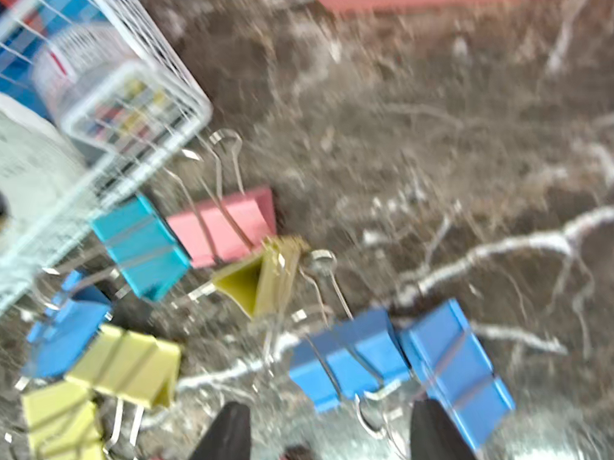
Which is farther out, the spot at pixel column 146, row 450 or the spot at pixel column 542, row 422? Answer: the spot at pixel column 146, row 450
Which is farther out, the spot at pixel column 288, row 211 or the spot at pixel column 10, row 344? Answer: the spot at pixel column 10, row 344
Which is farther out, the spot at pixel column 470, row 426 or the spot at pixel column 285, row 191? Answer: the spot at pixel column 285, row 191
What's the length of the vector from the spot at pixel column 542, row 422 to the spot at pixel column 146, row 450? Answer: 0.209 metres
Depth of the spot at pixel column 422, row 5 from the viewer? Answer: 0.212 metres
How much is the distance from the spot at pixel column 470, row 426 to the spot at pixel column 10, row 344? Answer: 0.276 metres
